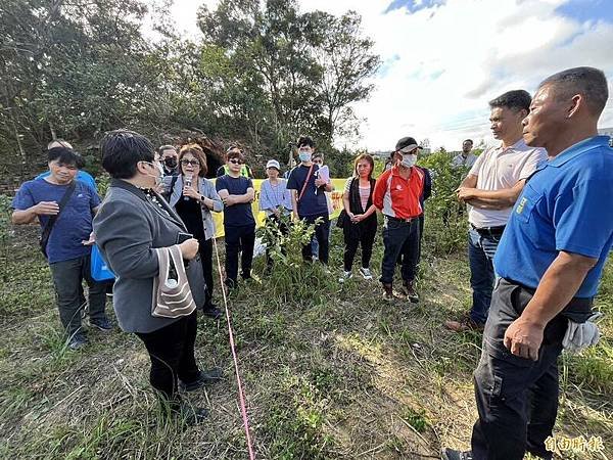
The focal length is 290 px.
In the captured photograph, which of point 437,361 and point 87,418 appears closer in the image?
point 87,418

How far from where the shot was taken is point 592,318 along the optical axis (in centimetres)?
123

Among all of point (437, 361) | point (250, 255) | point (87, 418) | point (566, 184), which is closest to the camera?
point (566, 184)

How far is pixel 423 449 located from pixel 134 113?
10668mm

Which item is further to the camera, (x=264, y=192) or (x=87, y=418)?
(x=264, y=192)

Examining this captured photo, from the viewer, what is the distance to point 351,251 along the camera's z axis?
3.96 metres

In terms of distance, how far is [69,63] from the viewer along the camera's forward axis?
24.2 feet

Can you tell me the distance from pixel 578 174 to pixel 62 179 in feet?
11.7

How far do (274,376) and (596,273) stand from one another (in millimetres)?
2094

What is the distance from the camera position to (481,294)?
8.85ft

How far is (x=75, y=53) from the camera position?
25.2 feet

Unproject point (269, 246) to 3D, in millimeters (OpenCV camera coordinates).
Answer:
(-490, 222, 3756)

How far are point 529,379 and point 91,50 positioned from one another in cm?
1117

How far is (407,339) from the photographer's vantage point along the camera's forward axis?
273 cm

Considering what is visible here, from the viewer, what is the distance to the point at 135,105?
8.90 m

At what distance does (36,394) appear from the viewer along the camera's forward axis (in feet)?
7.22

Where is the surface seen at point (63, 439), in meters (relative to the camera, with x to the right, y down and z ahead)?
(-1.54, 1.32, 1.81)

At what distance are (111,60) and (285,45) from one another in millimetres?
11167

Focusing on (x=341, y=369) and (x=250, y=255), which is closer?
(x=341, y=369)

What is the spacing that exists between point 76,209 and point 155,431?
2.08 meters

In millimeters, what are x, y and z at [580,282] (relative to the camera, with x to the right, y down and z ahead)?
(1030, 198, 1072)

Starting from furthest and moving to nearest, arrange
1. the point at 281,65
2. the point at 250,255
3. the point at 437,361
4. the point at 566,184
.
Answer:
the point at 281,65, the point at 250,255, the point at 437,361, the point at 566,184

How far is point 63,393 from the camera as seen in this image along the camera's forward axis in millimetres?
2201
